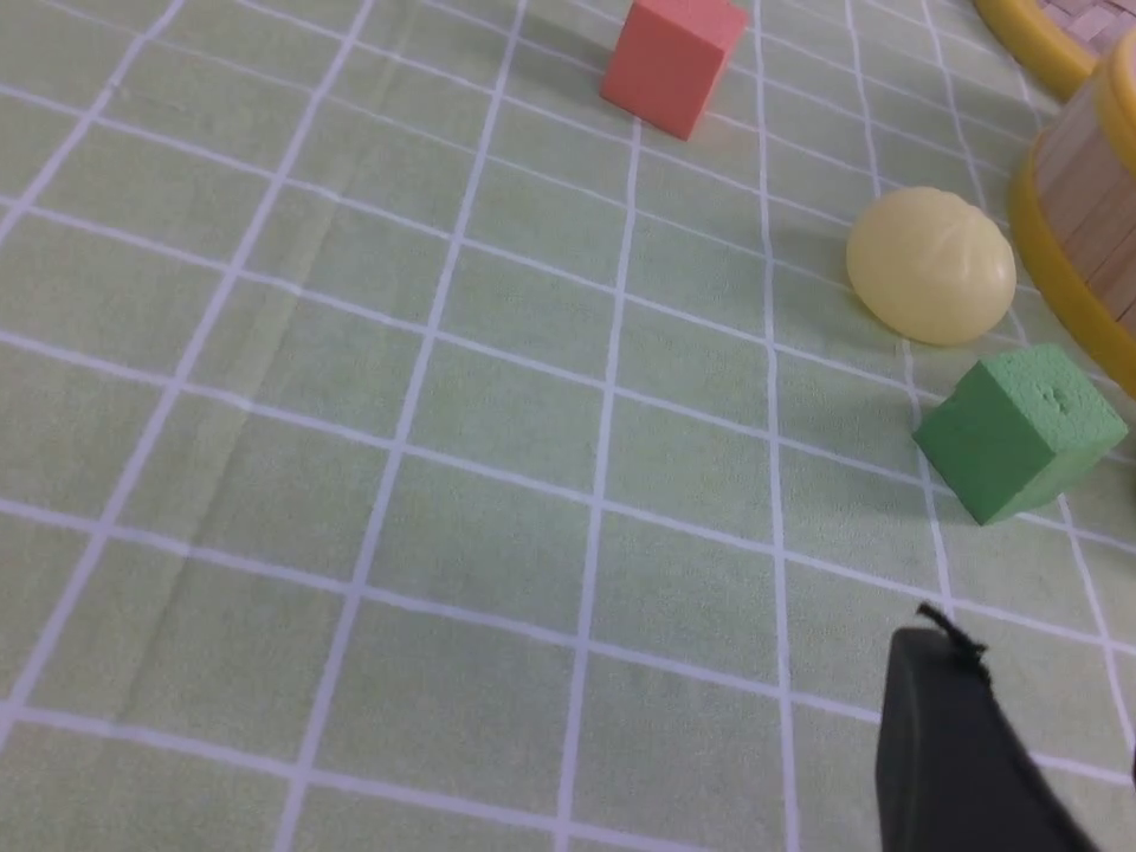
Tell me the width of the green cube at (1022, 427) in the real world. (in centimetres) approximately 4.8cm
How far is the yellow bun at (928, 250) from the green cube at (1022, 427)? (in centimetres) approximately 7.2cm
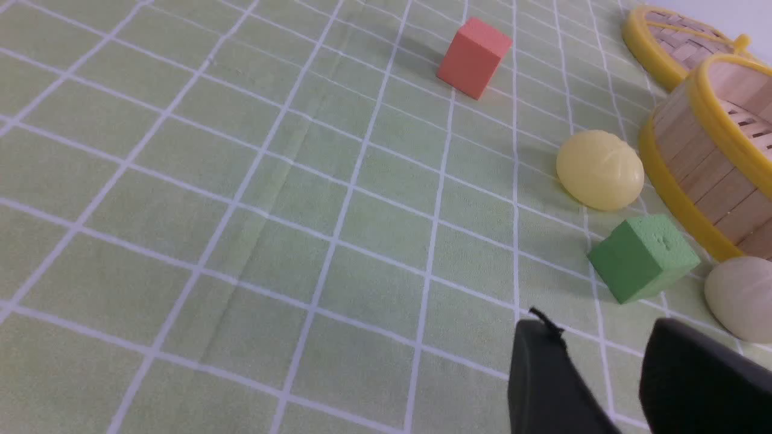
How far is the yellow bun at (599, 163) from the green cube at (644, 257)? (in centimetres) approximately 7.2cm
